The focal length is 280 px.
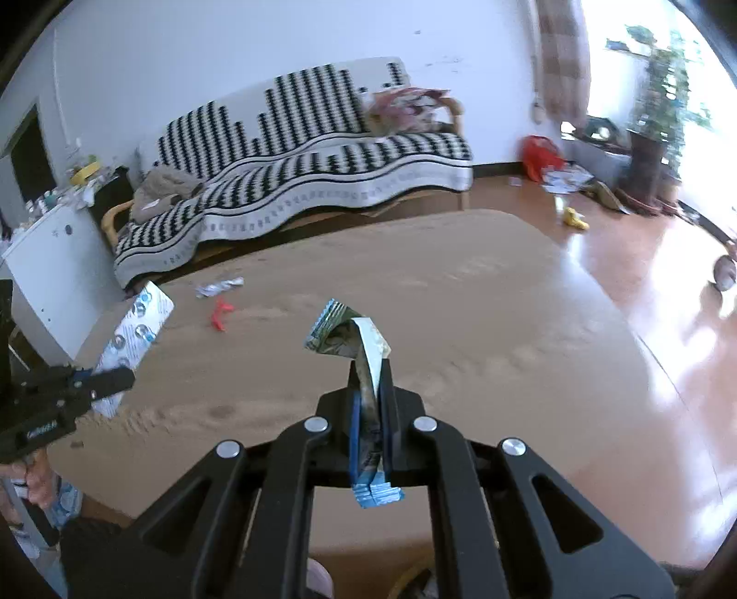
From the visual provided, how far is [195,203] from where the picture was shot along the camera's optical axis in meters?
0.941

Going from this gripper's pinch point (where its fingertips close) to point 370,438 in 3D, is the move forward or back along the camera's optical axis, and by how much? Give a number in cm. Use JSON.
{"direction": "back", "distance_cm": 3.8}

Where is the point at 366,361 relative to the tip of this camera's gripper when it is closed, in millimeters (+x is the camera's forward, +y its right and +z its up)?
(-19, -3, 13)

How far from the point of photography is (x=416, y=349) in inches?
13.06

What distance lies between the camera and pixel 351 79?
45.57 inches

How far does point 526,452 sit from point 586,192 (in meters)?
2.371

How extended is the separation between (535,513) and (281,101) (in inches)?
64.66

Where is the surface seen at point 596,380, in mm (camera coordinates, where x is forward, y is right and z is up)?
(244, 264, -91)

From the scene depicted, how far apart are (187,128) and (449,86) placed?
1.606 meters

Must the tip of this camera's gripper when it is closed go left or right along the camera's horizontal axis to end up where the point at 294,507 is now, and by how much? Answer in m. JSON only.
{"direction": "left", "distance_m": 0.018}

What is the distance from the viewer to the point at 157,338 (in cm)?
42.7

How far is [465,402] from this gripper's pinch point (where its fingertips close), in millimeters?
184

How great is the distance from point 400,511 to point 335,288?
32.6cm

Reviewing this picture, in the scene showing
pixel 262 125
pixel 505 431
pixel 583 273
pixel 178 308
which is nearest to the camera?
pixel 505 431

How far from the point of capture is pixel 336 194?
977 millimetres

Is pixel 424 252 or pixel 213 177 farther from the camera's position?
pixel 213 177

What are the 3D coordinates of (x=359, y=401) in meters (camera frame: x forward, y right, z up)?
(0.095, -0.004, -0.035)

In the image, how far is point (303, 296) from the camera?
437mm

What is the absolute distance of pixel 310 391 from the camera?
31.0 centimetres

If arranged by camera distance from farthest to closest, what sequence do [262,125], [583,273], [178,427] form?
[262,125] → [583,273] → [178,427]

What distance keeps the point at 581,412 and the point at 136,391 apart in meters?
0.630

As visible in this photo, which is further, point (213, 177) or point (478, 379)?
point (213, 177)

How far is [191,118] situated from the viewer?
3.546ft

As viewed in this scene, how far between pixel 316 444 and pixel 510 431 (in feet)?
0.787

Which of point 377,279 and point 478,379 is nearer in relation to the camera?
point 478,379

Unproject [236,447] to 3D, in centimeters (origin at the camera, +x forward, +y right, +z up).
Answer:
(6.7, -3.8, -4.2)

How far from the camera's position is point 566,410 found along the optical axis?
0.762 feet
